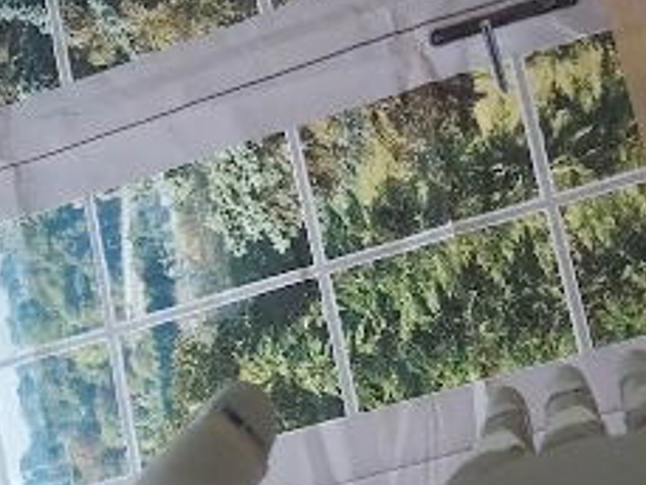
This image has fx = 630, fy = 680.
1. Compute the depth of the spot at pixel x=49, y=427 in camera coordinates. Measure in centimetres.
Roughly 60.1 centimeters
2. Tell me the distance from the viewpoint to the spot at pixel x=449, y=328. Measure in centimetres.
Roughly 49.9 centimeters
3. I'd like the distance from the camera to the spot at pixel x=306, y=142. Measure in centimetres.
Roughly 55.5 centimeters
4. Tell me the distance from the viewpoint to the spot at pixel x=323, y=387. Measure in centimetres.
Roughly 52.6 centimeters
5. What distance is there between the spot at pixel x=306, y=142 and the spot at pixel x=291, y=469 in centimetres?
Roughly 25.3 centimeters
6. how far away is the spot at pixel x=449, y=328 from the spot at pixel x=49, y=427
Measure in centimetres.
Roughly 36.0 centimeters
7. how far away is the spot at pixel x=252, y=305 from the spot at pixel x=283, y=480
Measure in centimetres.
Roughly 13.6 centimeters
